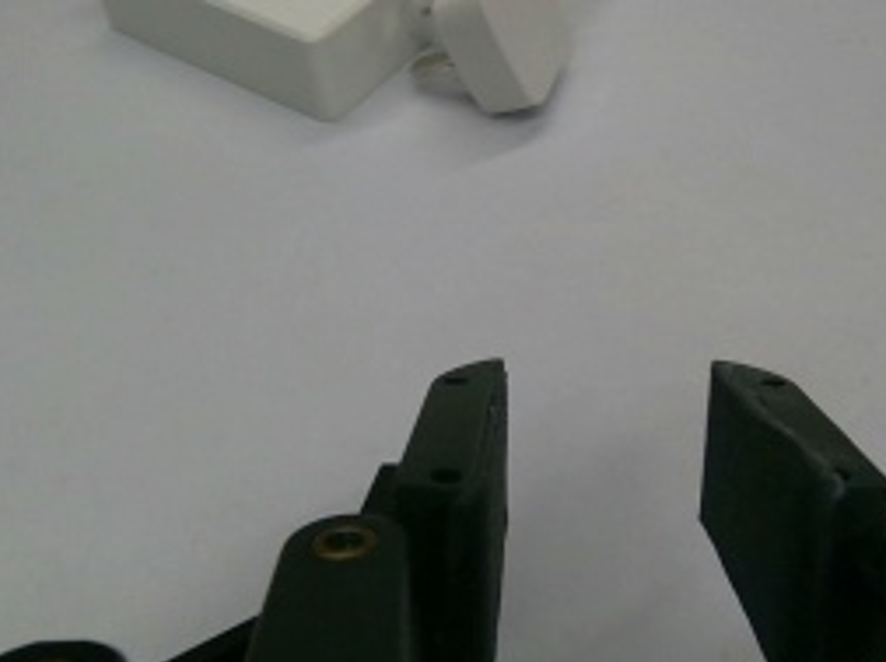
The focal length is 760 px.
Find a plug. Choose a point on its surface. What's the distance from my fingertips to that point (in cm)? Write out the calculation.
Where the fingertips would meet: at (625, 434), depth ≈ 11.2 cm
Plug: at (502, 50), depth ≈ 18.9 cm
Ahead = object depth - fingertip depth = 18.9 - 11.2 = 7.7 cm
Right of the fingertips ≈ -2.4 cm
Down from the fingertips ≈ -9.4 cm
Total distance = √(ahead² + right² + down²) = √(7.7² + (-2.4)² + (-9.4)²) = 12.4 cm
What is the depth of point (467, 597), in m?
0.080
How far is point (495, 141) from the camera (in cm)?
20.5
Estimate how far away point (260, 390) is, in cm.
16.2
